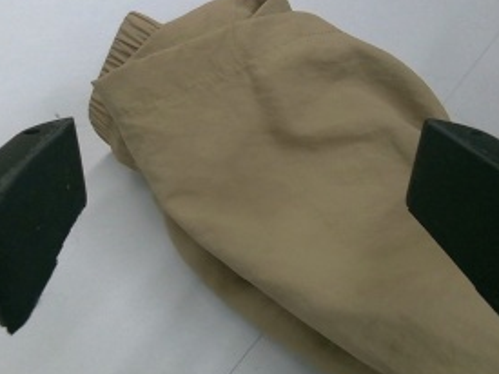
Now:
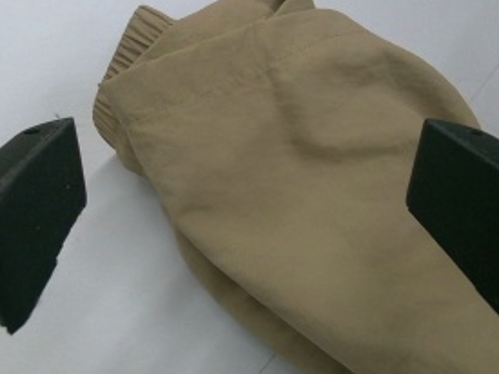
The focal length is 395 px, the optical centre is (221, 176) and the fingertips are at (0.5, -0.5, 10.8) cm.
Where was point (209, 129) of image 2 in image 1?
[193, 120]
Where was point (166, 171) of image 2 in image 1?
[153, 159]
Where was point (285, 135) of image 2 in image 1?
[264, 125]
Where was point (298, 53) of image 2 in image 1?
[274, 50]
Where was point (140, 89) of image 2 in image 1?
[129, 85]
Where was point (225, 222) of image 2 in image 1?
[211, 205]
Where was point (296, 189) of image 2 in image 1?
[276, 175]
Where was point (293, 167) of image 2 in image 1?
[272, 155]
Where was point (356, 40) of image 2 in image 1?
[328, 39]
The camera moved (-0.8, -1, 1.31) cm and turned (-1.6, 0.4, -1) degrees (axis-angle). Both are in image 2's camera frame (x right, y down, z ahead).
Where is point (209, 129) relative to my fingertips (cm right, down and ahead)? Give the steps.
In image 1: (193, 120)
Lens distortion: small
Without the rotation = (193, 120) rotated by (1.6, -0.4, 1) degrees = (191, 108)
Parallax in y = 108 − 129 = -21 px
Pixels from centre = 108 − 176 = -68 px
Depth = (focal length × move down − pixels from centre × move ahead) ÷ parallax = (395 × (-1) − (-68) × 1.31) ÷ (-21) = (-395 − (-89.08)) ÷ (-21) = -305.92 ÷ (-21) = 14.6 cm
Right of the camera = (x − centre x) × depth ÷ focal length = (209 − 221) × 14.6 ÷ 395 = -0.4 cm
Down from the camera = (y − centre y) × depth ÷ focal length = (129 − 176) × 14.6 ÷ 395 = -1.7 cm
From the fingertips = (right, down, depth) − fingertips = (-0.4, -1.7, 14.6) − (0.5, -0.5, 10.8) = (-0.9, -1.2, 3.8) cm
Would the fingertips close on that exact spot? no
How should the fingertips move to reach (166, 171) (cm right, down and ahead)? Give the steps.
In image 1: (153, 159)
Lens distortion: small
Without the rotation = (153, 159) rotated by (1.6, -0.4, 1) degrees = (150, 147)
Parallax in y = 147 − 171 = -24 px
Pixels from centre = 147 − 176 = -29 px
Depth = (focal length × move down − pixels from centre × move ahead) ÷ parallax = (395 × (-1) − (-29) × 1.31) ÷ (-24) = (-395 − (-37.99)) ÷ (-24) = -357.01 ÷ (-24) = 14.9 cm
Right of the camera = (x − centre x) × depth ÷ focal length = (166 − 221) × 14.9 ÷ 395 = -2.1 cm
Down from the camera = (y − centre y) × depth ÷ focal length = (171 − 176) × 14.9 ÷ 395 = -0.2 cm
From the fingertips = (right, down, depth) − fingertips = (-2.1, -0.2, 14.9) − (0.5, -0.5, 10.8) = (-2.6, 0.3, 4.1) cm
Would the fingertips close on that exact spot? no
